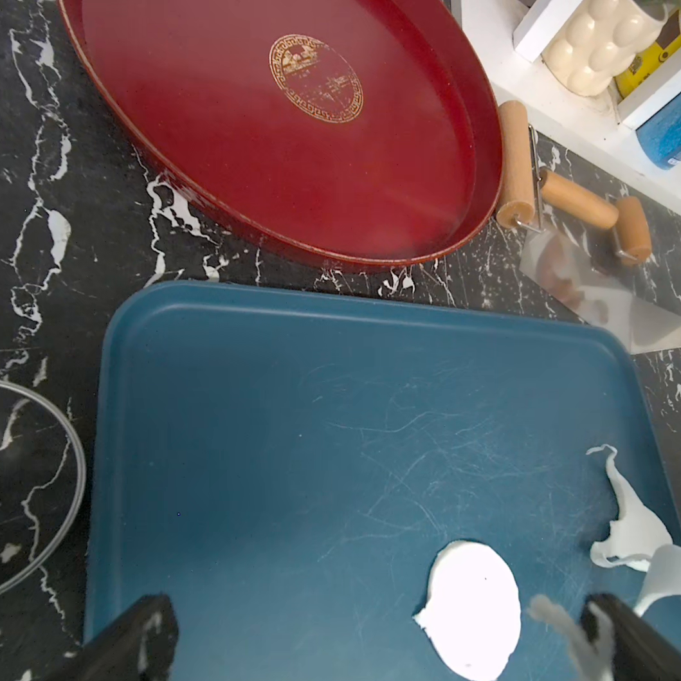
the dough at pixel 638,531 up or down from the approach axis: down
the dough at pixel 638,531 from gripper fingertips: 28.4 cm
